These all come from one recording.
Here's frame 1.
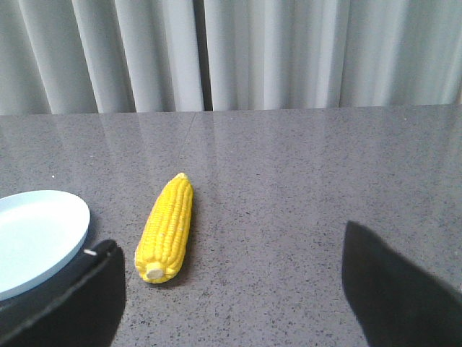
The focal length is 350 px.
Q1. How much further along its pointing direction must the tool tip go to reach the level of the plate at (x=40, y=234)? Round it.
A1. 29cm

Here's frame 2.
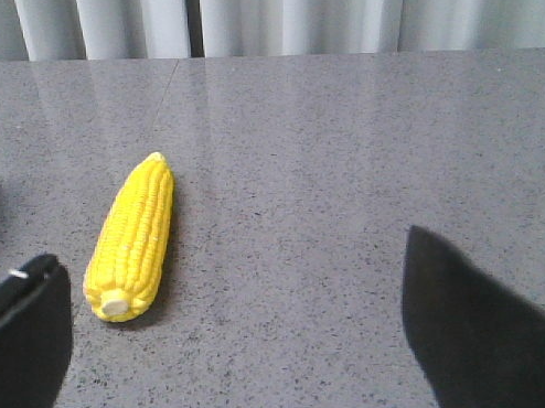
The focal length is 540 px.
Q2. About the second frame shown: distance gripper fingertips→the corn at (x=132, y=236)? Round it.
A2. 27cm

